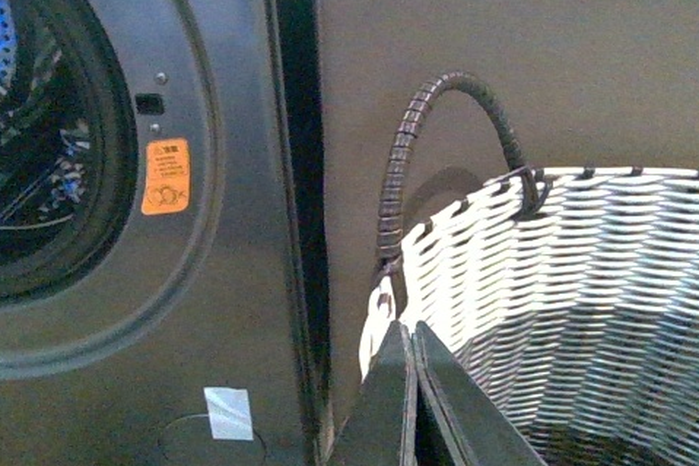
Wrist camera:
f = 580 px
- the woven basket at <609, 272> sideways distance from gripper: 182 millimeters right.
- axial distance tip to the woven basket at <609, 272>: 264 millimeters.
